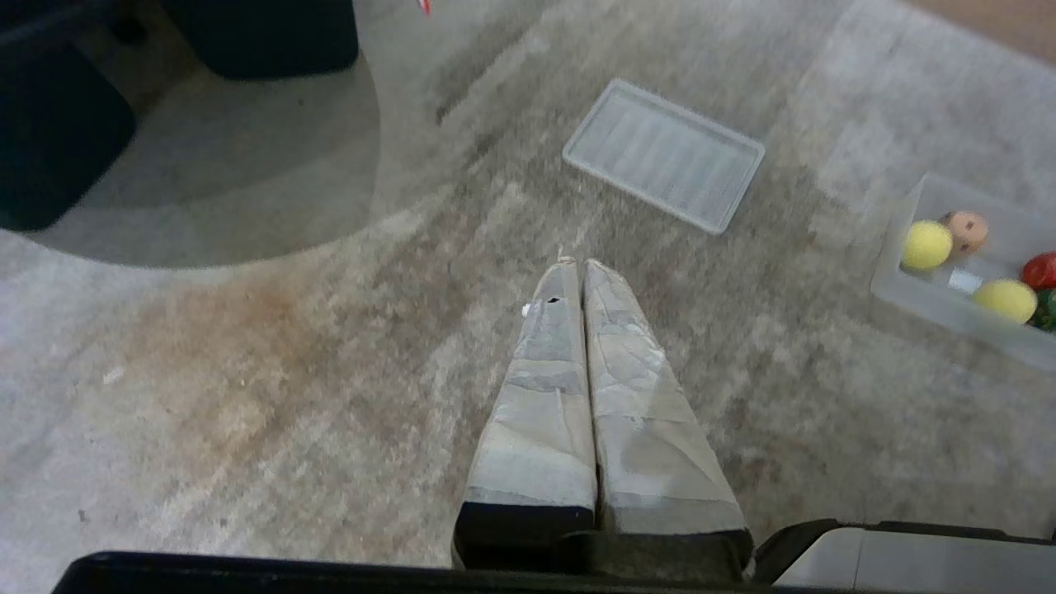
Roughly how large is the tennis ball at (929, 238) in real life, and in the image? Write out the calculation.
True size ≈ 6.7 cm
Edges: (923, 270), (933, 221)
Size in pixels = sqrt((933 - 923)^2 + (270 - 221)^2) = 50 px
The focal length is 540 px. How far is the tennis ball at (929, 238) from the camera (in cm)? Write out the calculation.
Depth = focal length * true size / size in pixels = 540 * 6.7 / 50 = 72.4 cm
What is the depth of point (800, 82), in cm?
87.4
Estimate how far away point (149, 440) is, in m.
0.654
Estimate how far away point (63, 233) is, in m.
0.760
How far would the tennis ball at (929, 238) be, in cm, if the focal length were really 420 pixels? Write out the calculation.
Depth = focal length * true size / size in pixels = 420 * 6.7 / 50 = 56.3 cm
